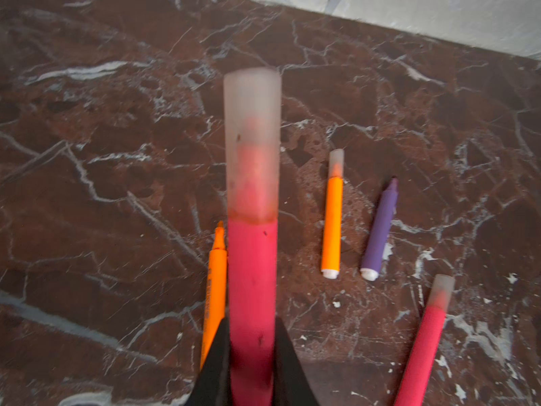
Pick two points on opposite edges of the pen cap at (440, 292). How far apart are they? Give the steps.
True size ~ 3.3 cm
Opposite edges: (436, 307), (446, 275)
Size in the image = sqrt((446 - 436)**2 + (307 - 275)**2) = 34 px
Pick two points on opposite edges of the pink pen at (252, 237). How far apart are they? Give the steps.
True size ~ 1.4 cm
Opposite edges: (228, 237), (277, 237)
Size in the image = 277 - 228 = 49 px
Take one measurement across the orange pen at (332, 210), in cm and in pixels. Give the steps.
True size ~ 13.3 cm
Opposite edges: (329, 278), (336, 149)
Size in the image = sqrt((336 - 329)**2 + (278 - 149)**2) = 129 px
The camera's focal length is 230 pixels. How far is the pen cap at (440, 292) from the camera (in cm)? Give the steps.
Depth = focal length * true size / size in the image = 230 * 3.3 / 34 = 22.3 cm
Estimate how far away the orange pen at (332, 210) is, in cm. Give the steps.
Depth = focal length * true size / size in the image = 230 * 13.3 / 129 = 23.7 cm
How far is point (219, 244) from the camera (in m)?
0.20
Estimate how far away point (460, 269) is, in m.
0.25
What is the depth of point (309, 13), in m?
0.37
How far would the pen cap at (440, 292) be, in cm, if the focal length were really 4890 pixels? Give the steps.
Depth = focal length * true size / size in the image = 4890 * 3.3 / 34 = 474.6 cm
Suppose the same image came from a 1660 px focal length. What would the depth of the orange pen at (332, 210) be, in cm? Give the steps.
Depth = focal length * true size / size in the image = 1660 * 13.3 / 129 = 171.1 cm
